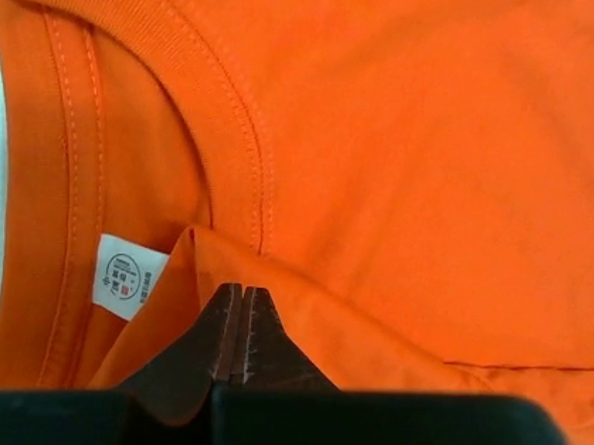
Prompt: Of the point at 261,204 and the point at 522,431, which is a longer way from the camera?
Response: The point at 261,204

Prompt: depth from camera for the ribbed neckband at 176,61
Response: 17 cm

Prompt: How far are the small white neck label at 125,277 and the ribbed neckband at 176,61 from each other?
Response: 7 cm

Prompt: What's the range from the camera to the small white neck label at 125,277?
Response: 18 cm

